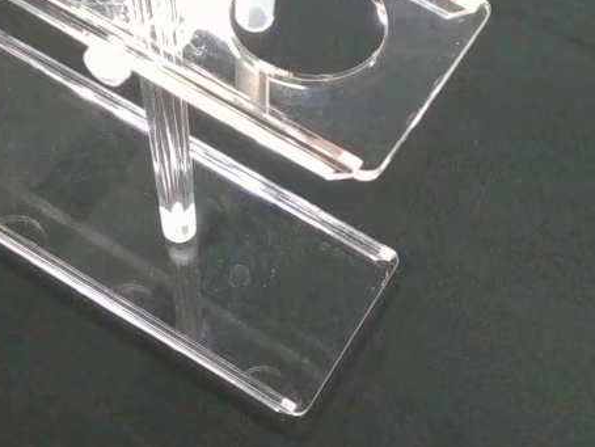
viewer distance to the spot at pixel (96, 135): 422mm.
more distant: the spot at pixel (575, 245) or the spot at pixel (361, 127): The spot at pixel (575, 245).
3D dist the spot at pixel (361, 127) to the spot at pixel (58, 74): 276mm.
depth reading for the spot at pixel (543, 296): 396mm.
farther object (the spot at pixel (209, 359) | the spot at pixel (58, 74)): The spot at pixel (58, 74).
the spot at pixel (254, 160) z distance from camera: 423mm.
